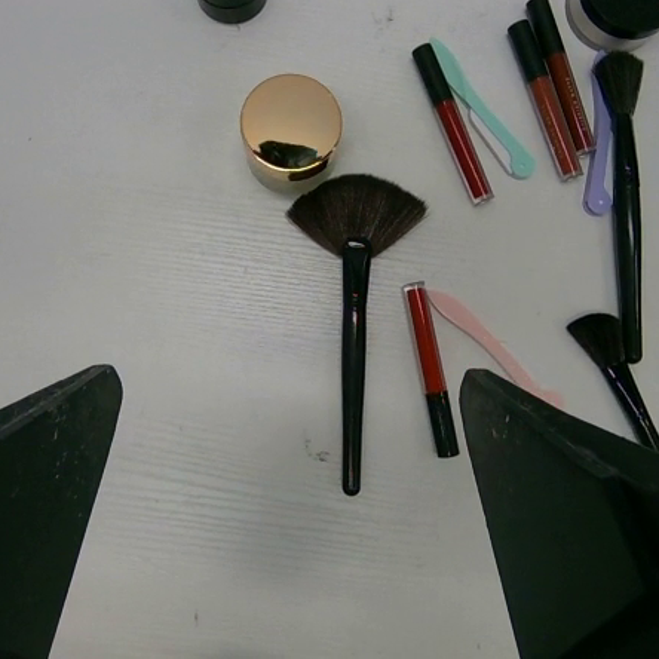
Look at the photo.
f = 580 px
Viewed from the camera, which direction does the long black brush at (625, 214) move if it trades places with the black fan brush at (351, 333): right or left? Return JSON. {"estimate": "left"}
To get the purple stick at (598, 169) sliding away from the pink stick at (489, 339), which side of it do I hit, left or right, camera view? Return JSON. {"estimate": "left"}
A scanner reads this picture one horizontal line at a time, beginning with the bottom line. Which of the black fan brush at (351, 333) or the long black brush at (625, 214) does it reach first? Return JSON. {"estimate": "the black fan brush"}
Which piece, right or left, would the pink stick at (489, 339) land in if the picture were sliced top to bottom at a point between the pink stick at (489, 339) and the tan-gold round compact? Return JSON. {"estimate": "right"}
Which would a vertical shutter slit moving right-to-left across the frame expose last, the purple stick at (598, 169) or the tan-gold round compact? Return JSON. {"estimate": "the tan-gold round compact"}
